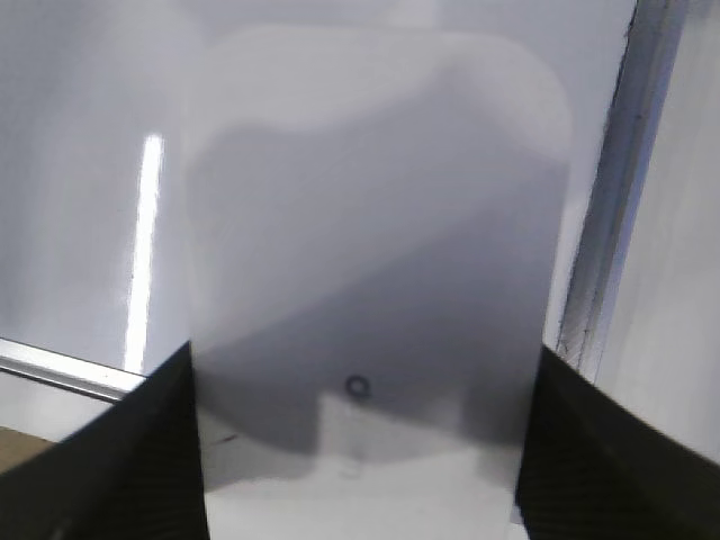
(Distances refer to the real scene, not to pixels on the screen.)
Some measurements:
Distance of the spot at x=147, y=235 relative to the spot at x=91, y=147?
Just about 5.5 cm.
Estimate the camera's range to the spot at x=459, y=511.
The depth is 10.5 cm.
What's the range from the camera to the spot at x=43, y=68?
The depth is 29.4 cm.
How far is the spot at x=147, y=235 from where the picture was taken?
I'd say 29.4 cm.
